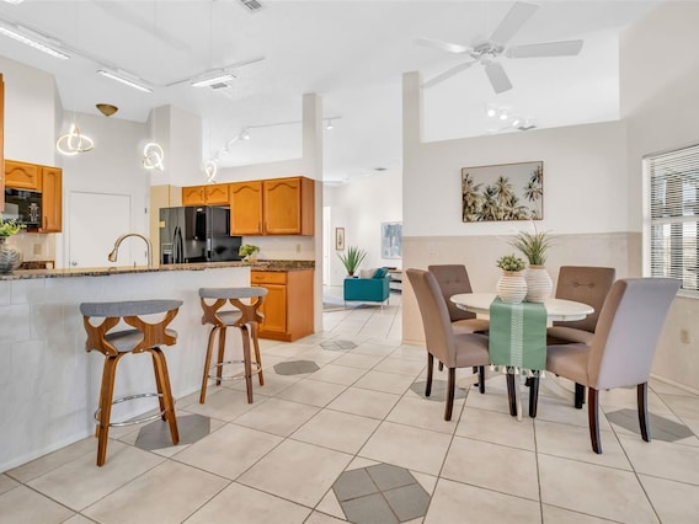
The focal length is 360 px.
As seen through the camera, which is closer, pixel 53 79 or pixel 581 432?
pixel 581 432

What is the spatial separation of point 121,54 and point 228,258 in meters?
2.56

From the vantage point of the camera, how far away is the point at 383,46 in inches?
146

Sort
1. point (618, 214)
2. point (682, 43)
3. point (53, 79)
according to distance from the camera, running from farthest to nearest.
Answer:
point (53, 79) > point (618, 214) > point (682, 43)

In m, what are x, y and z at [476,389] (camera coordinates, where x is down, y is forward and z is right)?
(1.06, 2.99, 1.06)

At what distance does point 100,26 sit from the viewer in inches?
132

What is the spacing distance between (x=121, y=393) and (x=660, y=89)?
4.93 meters

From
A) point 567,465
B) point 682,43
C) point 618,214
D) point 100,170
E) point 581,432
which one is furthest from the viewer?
point 100,170

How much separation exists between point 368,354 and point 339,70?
3290mm

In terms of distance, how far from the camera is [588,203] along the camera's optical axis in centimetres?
370

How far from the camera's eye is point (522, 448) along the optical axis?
208cm

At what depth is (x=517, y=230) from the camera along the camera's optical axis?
392 cm

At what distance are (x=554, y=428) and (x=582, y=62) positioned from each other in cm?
395

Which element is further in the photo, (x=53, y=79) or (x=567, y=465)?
(x=53, y=79)

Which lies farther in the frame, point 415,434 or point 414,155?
point 414,155

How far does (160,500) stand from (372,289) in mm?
5728

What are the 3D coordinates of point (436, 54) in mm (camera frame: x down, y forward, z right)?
(-2246, 3902, 941)

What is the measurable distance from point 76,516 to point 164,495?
0.33m

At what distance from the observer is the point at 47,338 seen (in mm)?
2034

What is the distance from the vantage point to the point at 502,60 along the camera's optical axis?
13.4 feet

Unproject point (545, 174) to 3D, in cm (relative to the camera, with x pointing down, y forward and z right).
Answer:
(-94, 383, 209)

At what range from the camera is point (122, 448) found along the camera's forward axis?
2.08 meters

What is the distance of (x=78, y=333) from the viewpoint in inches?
85.5
